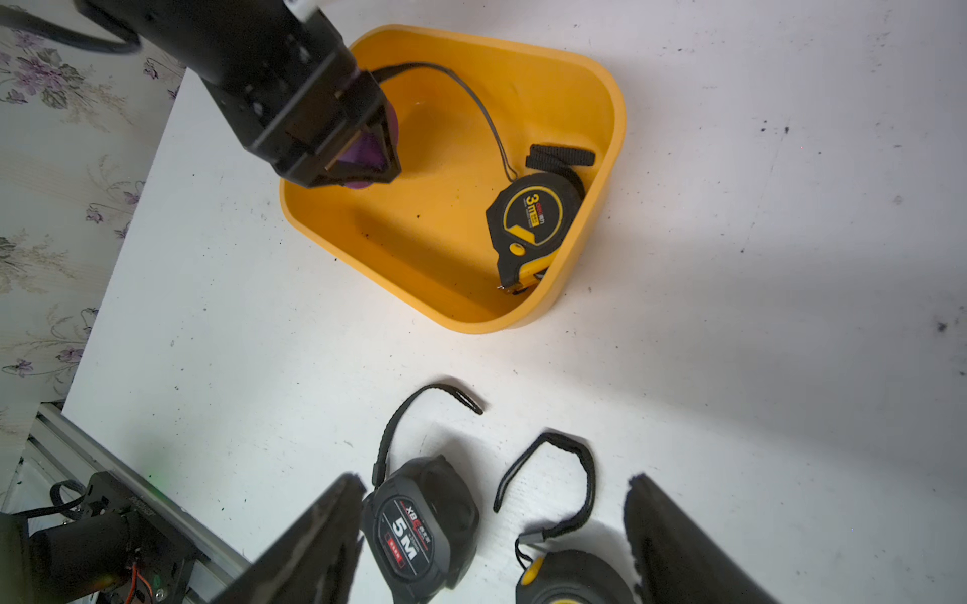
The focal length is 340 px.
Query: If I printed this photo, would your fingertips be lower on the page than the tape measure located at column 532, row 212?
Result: Yes.
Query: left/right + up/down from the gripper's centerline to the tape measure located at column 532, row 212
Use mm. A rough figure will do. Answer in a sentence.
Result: For the TCP to aim directly at the tape measure located at column 532, row 212, the required in-plane correction is 27 mm right and 38 mm up.
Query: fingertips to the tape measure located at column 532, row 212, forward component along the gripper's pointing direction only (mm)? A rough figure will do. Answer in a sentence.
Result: Only counting the approach direction, the tape measure located at column 532, row 212 is forward of the fingertip plane by 155 mm.
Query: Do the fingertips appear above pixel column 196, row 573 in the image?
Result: Yes.
